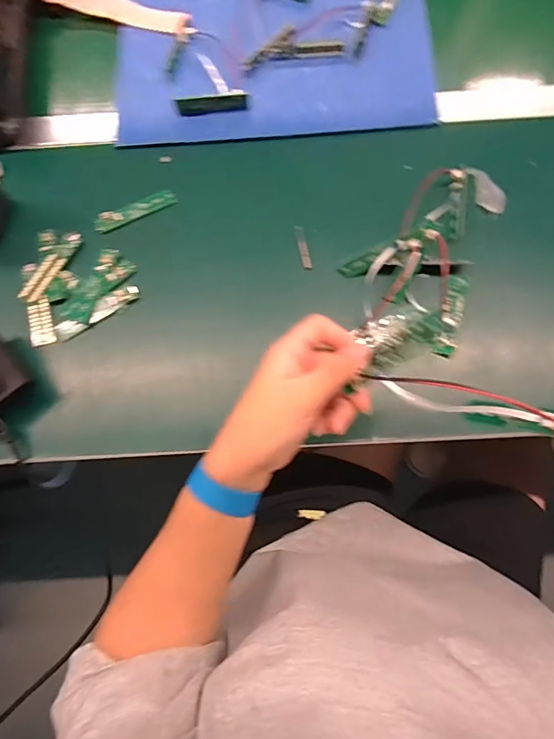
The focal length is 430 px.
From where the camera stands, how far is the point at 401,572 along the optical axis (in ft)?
1.22

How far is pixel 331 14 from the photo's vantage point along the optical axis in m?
0.51

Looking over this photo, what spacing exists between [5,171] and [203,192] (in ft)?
0.71

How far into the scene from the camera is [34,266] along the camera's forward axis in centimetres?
44.8

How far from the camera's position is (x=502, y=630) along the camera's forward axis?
28.4 cm

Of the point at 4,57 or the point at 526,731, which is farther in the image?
the point at 4,57

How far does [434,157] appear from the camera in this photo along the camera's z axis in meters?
0.47

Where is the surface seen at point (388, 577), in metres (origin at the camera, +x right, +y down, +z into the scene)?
(0.091, 0.170, 0.355)

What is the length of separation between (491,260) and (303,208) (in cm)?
20.2

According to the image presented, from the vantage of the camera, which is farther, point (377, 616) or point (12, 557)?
point (12, 557)

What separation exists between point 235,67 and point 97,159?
18.7 cm

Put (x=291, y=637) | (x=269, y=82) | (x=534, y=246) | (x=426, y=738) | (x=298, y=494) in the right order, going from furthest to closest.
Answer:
(x=298, y=494), (x=269, y=82), (x=534, y=246), (x=291, y=637), (x=426, y=738)

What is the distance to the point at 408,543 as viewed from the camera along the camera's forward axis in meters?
0.43

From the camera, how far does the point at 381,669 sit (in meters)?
0.24

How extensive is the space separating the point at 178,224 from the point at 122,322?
11.9 cm

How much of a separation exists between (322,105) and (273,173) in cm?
9.8

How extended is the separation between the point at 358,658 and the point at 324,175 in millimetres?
436

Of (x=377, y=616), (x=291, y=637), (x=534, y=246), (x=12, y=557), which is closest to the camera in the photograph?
(x=291, y=637)

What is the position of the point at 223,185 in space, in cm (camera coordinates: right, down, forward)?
(-5.8, -20.0, 47.1)

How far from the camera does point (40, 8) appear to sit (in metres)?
0.52

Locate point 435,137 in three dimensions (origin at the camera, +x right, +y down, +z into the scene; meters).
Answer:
(0.173, -0.252, 0.472)

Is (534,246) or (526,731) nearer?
(526,731)

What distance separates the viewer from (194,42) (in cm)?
50.4
